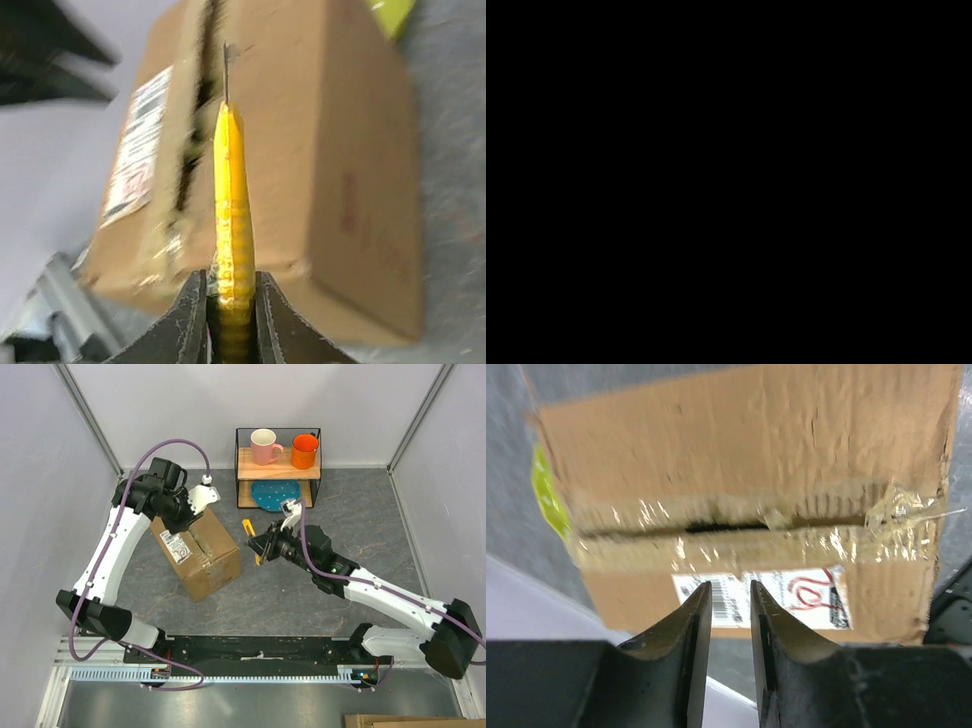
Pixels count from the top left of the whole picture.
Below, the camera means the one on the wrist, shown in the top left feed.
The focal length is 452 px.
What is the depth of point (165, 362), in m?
0.078
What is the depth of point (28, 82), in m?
0.242
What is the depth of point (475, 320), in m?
0.325
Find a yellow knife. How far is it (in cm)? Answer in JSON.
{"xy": [232, 189], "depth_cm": 11.3}
